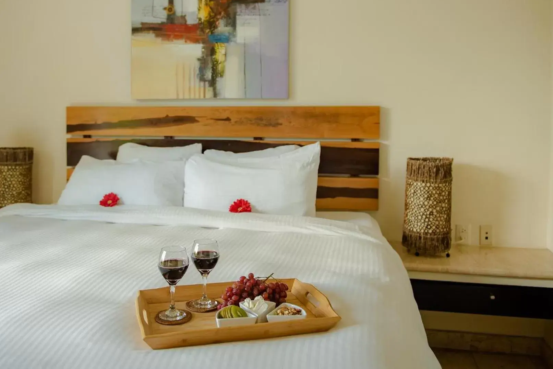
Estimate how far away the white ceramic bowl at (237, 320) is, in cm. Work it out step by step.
Edges: (215, 320), (256, 316)
Physical span ≈ 10.4 cm
Apparent span = sqrt((256 - 215)^2 + (320 - 316)^2) = 41 px
Focal length ≈ 500 px
Distance from the camera = focal length * physical span / apparent span = 500 * 10.4 / 41 = 126.8 cm
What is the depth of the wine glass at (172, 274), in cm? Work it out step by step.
Edges: (173, 245), (173, 325)
Physical span ≈ 21.4 cm
Apparent span = 325 - 245 = 80 px
Distance from the camera = focal length * physical span / apparent span = 500 * 21.4 / 80 = 133.8 cm
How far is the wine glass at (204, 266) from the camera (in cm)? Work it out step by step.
Edges: (205, 239), (205, 311)
Physical span ≈ 20.7 cm
Apparent span = 311 - 239 = 72 px
Distance from the camera = focal length * physical span / apparent span = 500 * 20.7 / 72 = 143.8 cm
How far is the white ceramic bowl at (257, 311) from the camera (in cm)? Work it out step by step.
Edges: (239, 305), (275, 305)
Physical span ≈ 9.6 cm
Apparent span = 275 - 239 = 36 px
Distance from the camera = focal length * physical span / apparent span = 500 * 9.6 / 36 = 133.3 cm
